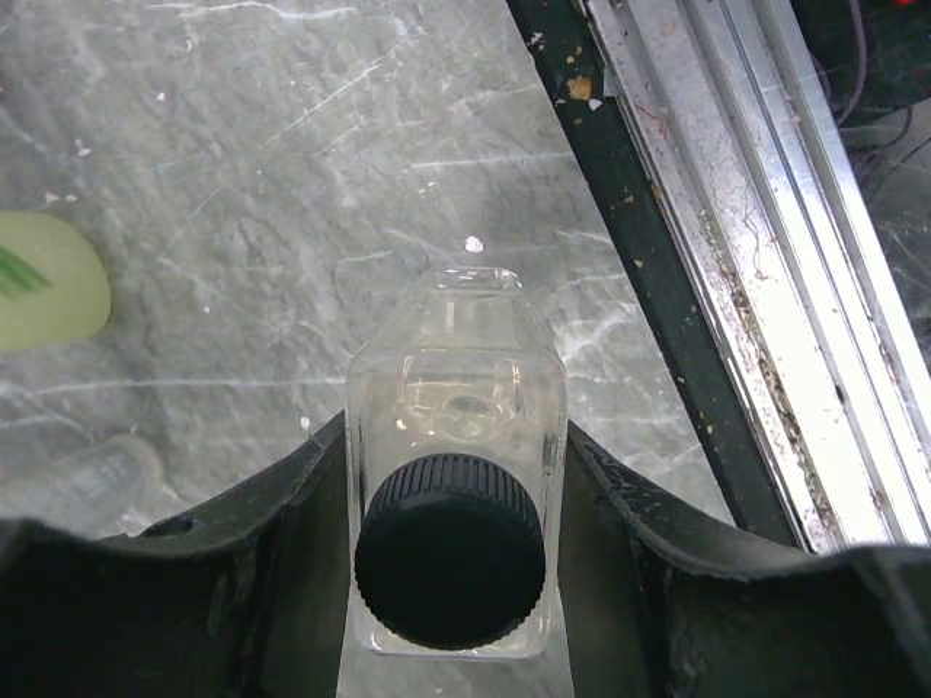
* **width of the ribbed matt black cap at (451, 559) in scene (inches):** 1.3
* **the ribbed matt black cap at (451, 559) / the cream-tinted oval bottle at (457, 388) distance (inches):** 1.5
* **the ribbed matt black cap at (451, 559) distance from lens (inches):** 4.0
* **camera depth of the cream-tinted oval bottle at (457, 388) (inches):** 5.0
